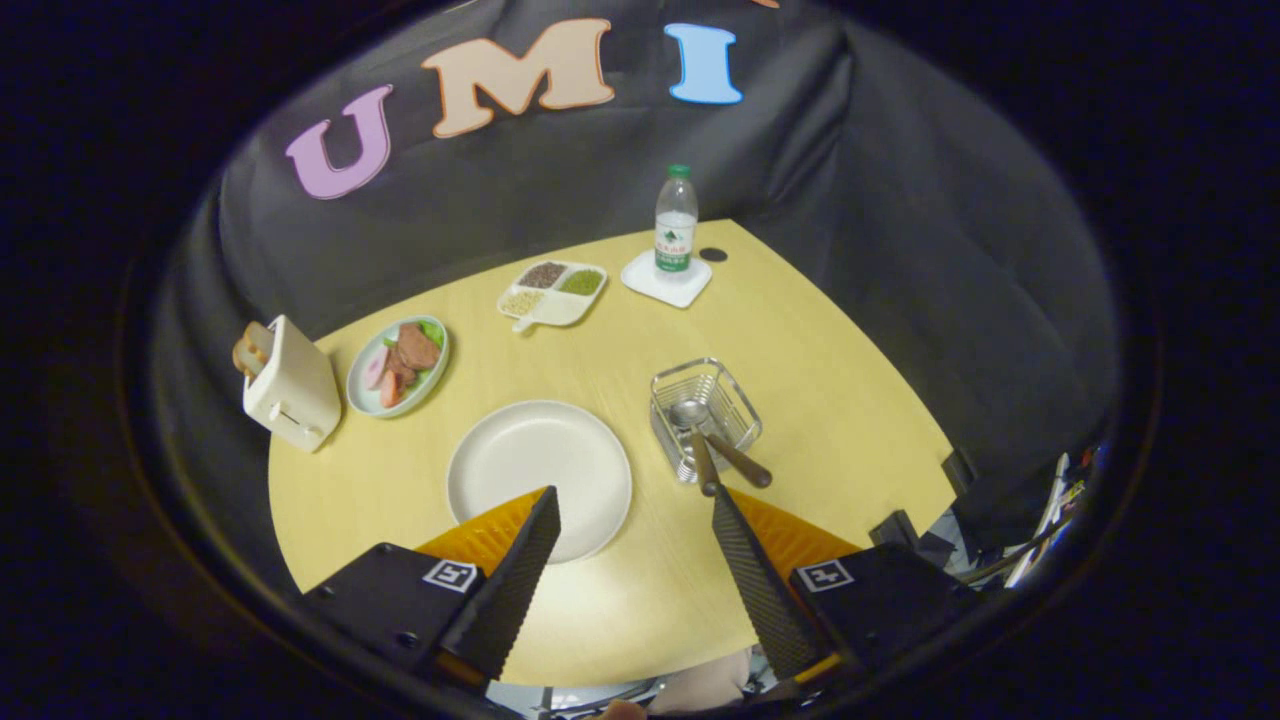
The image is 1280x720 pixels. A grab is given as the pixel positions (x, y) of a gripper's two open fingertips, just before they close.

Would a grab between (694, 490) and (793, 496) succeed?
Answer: Yes

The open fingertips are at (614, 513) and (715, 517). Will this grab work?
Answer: No

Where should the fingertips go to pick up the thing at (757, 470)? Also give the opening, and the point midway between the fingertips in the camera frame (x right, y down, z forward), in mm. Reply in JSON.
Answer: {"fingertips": [[697, 483], [784, 466]], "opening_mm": 55, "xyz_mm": [55, 66, 173]}

